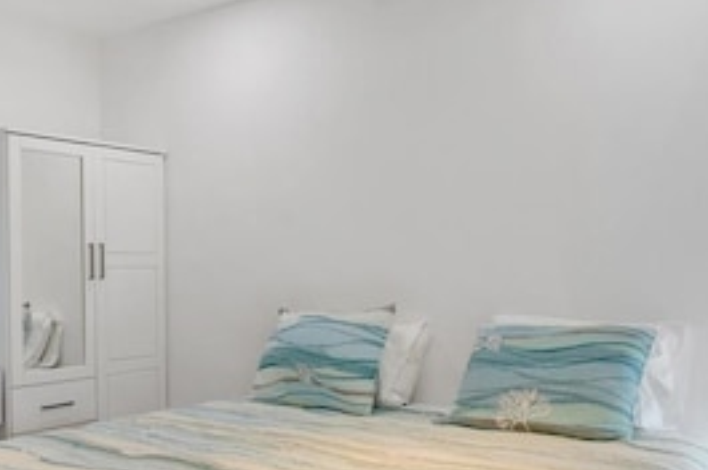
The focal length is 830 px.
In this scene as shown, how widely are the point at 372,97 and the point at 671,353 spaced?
1635 millimetres

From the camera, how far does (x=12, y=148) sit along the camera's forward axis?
3665 millimetres

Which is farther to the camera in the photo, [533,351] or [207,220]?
[207,220]

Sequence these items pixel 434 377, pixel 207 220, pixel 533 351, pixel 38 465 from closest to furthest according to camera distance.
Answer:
pixel 38 465 → pixel 533 351 → pixel 434 377 → pixel 207 220

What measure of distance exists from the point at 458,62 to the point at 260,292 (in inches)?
56.5

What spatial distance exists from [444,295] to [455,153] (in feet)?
1.93

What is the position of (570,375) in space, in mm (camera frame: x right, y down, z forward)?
(700, 468, 2830)

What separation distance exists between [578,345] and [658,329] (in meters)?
0.32

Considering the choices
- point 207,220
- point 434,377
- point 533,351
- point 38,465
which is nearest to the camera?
point 38,465

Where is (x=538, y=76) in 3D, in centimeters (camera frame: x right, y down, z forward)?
(69, -61, 338)

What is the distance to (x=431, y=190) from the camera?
3610 mm

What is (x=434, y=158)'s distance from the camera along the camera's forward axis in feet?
11.8

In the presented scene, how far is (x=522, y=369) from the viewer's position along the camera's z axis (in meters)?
2.92

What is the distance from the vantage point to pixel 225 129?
425 centimetres

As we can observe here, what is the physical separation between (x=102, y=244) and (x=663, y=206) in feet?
8.30

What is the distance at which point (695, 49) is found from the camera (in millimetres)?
3073

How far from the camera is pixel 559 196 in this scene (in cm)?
332

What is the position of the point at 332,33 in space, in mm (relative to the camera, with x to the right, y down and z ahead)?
(-115, -921, 3918)

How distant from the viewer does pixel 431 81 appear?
3631 millimetres

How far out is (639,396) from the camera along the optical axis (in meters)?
2.89

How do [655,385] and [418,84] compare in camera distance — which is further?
[418,84]

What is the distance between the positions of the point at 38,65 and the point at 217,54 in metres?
1.00

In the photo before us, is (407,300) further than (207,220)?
No
